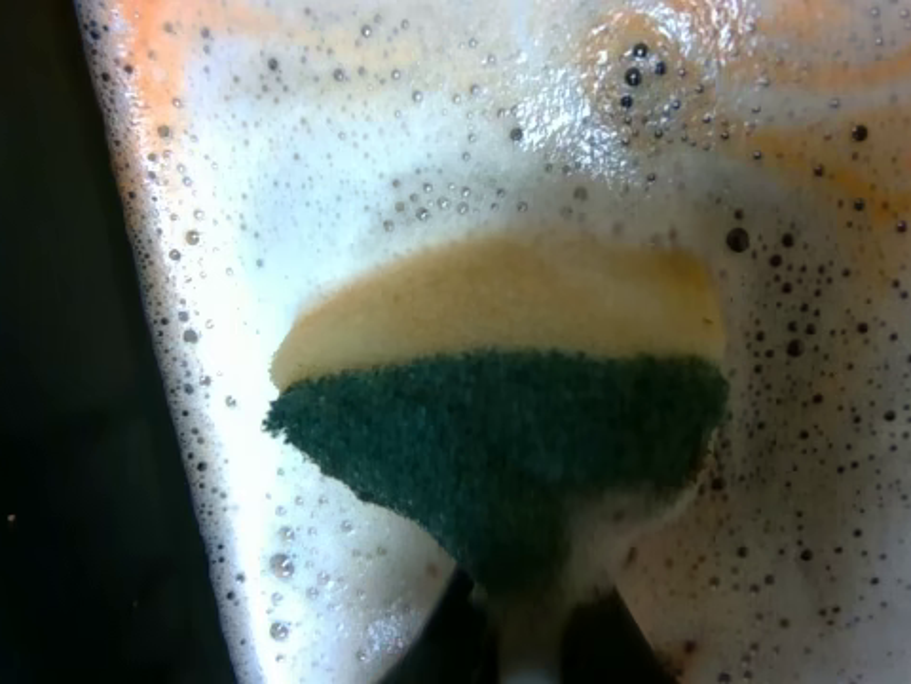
Query: What's the camera depth reading for the sponge seen at x=498, y=388? No need to be exact. Reply in plain English.
Result: Looking through the camera, the sponge seen at x=498, y=388 is about 3 inches away.
